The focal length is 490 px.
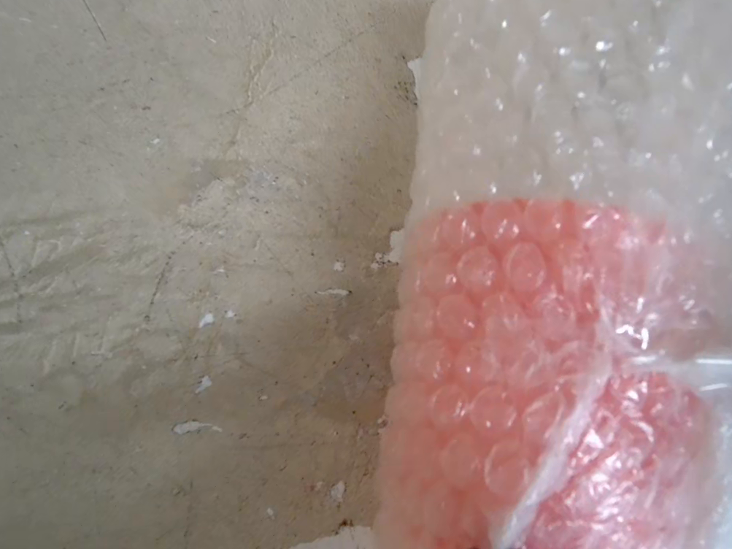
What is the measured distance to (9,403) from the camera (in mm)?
171

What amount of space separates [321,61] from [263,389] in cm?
12.4

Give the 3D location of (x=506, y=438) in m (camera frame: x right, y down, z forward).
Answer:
(0.027, 0.030, 0.090)

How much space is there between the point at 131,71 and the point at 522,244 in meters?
0.166

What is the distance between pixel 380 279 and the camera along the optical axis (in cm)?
18.9

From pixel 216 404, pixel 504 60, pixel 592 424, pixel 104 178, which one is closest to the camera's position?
pixel 592 424

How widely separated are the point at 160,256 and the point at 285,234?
39 mm

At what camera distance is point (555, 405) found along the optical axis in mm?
90

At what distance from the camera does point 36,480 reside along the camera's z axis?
165 mm

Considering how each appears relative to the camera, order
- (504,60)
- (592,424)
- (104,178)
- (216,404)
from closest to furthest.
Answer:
(592,424) → (504,60) → (216,404) → (104,178)

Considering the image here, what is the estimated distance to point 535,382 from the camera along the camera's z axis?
92 millimetres

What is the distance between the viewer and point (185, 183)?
195 mm

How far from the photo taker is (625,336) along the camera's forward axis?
0.299 ft

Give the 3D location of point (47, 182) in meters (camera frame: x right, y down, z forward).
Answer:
(-0.098, -0.027, 0.192)

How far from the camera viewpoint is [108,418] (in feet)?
0.561

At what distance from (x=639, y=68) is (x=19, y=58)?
0.202 meters

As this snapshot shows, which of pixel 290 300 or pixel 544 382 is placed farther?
pixel 290 300

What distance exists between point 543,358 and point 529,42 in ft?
0.225

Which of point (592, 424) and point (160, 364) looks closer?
point (592, 424)

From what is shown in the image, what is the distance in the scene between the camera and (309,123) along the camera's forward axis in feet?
0.674

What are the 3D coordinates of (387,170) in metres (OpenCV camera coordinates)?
(0.010, -0.038, 0.202)

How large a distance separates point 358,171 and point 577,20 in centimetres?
10.6

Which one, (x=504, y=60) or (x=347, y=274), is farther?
(x=347, y=274)
